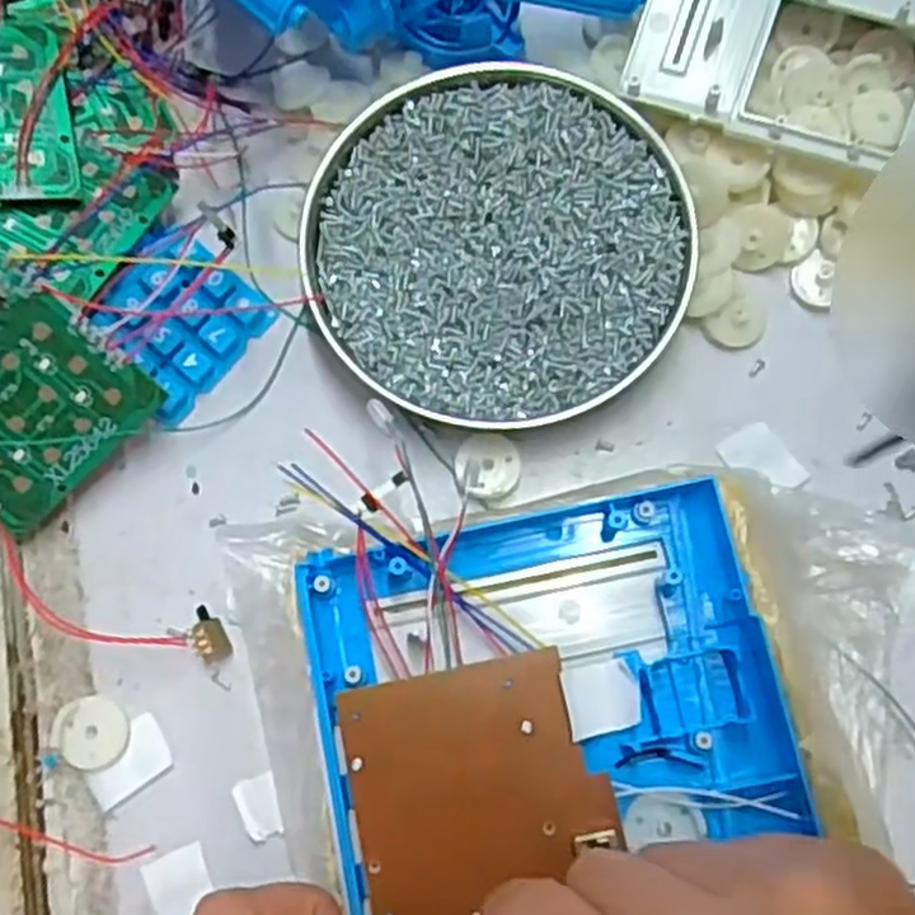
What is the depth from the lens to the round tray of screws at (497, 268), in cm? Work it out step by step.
Opposite edges: (297, 245), (697, 245)
True size across the view ≈ 14.5 cm
Apparent size = 697 - 297 = 400 px
Focal length ≈ 930 px
Distance = focal length · true size / apparent size = 930 · 14.5 / 400 = 33.7 cm
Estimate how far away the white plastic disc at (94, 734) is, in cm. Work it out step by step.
Opposite edges: (51, 734), (129, 733)
True size across the view ≈ 2.6 cm
Apparent size = √((129 - 51)² + (734 - 733)²) = 78 px
Distance = focal length · true size / apparent size = 930 · 2.6 / 78 = 31.0 cm
